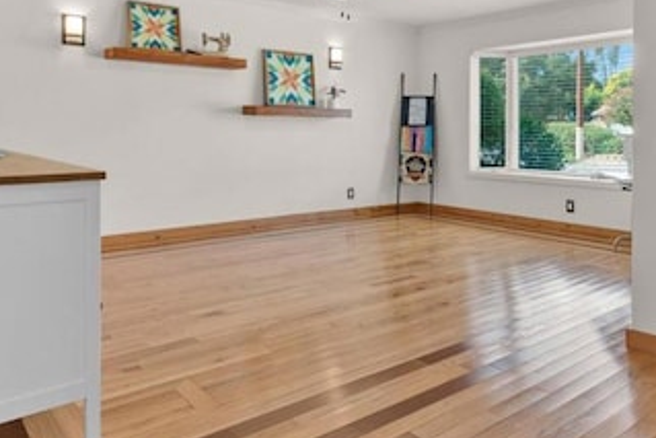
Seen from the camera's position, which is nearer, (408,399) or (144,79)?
(408,399)

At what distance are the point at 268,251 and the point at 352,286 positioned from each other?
1428mm

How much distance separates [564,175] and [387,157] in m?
2.26

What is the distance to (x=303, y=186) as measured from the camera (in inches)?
264

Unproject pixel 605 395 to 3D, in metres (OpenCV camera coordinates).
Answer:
(1.10, 0.69, 2.31)

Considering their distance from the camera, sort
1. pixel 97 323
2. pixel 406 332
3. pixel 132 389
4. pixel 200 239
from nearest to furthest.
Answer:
pixel 97 323 < pixel 132 389 < pixel 406 332 < pixel 200 239

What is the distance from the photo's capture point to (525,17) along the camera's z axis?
603 centimetres

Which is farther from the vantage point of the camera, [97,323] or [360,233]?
[360,233]

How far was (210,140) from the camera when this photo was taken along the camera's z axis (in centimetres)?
604

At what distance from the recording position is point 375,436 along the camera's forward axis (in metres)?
2.11

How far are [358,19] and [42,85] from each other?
11.1ft

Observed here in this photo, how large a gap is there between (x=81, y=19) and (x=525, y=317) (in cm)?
435

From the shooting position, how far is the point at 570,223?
5.81 metres

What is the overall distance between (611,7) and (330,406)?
15.6ft

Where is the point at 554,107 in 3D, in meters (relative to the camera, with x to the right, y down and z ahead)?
(2.48, -1.21, 6.13)

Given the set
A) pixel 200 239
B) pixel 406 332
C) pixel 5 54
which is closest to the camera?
pixel 406 332

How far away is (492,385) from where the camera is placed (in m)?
2.45

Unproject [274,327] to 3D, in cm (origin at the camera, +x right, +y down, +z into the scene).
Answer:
(-26, 55, 327)

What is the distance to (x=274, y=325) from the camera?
331 centimetres

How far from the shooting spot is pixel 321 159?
6807mm

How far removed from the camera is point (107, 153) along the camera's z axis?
552 cm

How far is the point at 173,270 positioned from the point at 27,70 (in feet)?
6.87

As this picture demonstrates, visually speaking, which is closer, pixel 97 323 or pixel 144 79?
pixel 97 323
